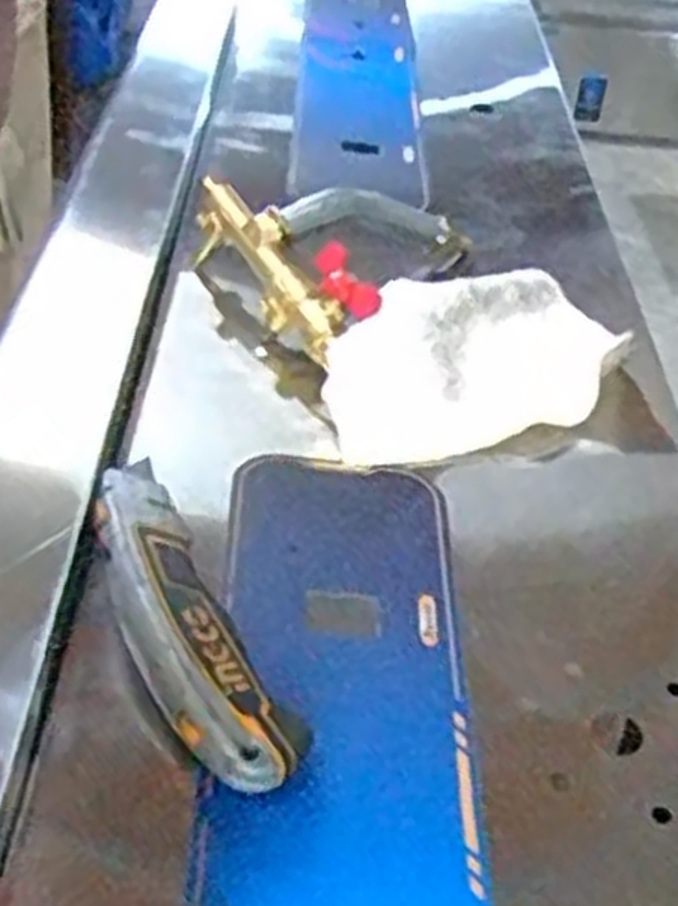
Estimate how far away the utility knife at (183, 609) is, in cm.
43.9
